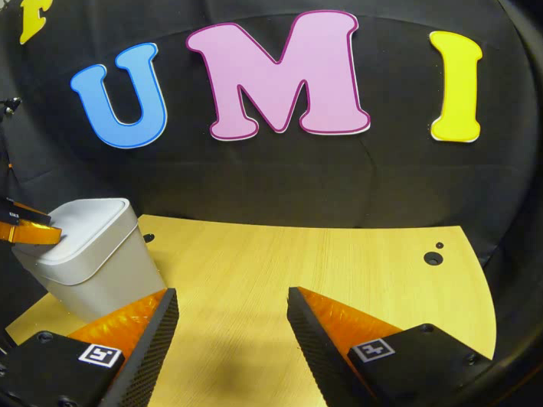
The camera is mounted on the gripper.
- line length point (204, 125) to point (240, 303) (mm): 496
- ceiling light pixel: not in view
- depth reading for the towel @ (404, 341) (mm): not found
- point (166, 178) depth (mm): 707
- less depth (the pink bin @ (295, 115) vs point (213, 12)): not in this picture
